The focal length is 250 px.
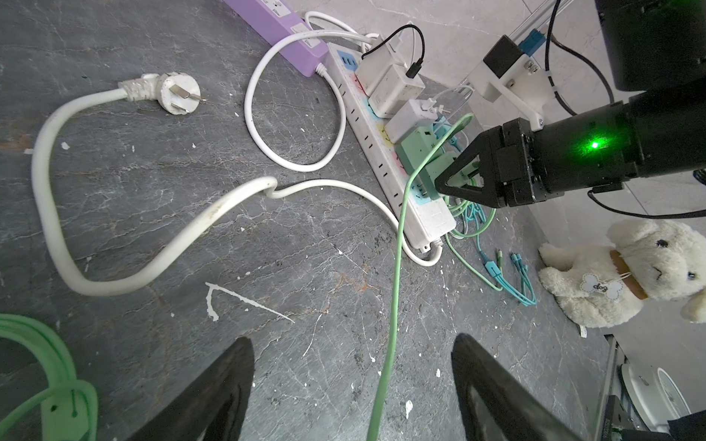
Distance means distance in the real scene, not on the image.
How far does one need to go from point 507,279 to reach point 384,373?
0.320 metres

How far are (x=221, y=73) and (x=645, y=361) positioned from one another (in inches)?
38.55

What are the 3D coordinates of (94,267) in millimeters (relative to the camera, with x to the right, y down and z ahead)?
(-151, 26, 149)

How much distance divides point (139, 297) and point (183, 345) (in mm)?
38

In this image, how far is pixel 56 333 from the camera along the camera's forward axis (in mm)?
132

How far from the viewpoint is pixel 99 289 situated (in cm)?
13.0

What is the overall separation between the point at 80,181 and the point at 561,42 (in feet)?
3.044

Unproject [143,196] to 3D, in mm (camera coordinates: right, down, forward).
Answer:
(-148, -16, 177)

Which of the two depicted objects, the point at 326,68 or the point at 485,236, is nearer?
the point at 326,68

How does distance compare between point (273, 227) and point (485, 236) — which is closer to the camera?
point (273, 227)

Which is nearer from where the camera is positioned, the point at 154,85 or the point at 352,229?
the point at 154,85

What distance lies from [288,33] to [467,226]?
0.375m

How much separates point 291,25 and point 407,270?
329mm

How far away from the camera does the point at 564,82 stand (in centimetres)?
62.3

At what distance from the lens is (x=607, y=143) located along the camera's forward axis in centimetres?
17.6

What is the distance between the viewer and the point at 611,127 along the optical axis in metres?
0.173

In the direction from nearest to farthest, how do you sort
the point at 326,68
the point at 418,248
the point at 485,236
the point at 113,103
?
the point at 113,103, the point at 418,248, the point at 326,68, the point at 485,236

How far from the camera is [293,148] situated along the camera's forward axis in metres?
0.275

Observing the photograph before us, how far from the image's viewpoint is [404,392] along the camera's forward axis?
0.232m

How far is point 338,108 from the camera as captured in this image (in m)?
0.351

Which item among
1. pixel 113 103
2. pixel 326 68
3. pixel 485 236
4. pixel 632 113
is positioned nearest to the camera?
pixel 632 113

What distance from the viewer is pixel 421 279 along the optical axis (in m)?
0.305

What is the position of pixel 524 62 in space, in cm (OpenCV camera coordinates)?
(15.3, -13.2, 21.6)
